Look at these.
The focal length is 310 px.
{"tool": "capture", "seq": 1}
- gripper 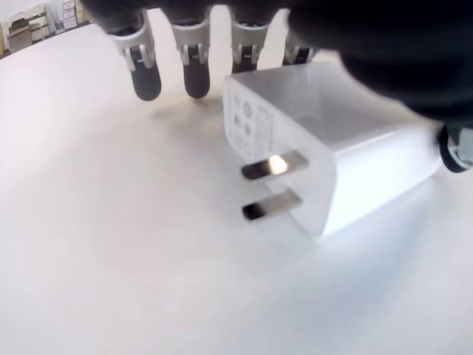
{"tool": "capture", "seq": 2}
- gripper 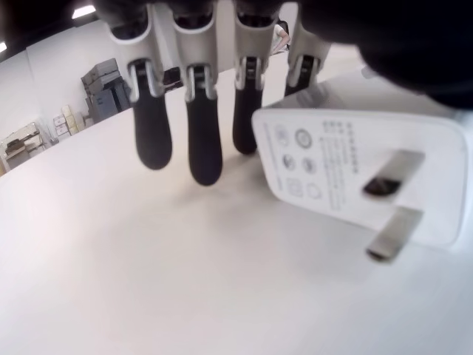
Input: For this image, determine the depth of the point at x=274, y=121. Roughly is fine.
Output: Roughly 4 inches
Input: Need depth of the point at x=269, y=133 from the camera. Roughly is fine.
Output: Roughly 4 inches
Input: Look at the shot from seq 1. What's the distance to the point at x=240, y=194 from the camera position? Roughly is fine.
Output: Roughly 5 inches
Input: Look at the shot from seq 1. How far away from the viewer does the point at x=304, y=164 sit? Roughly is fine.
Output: Roughly 4 inches
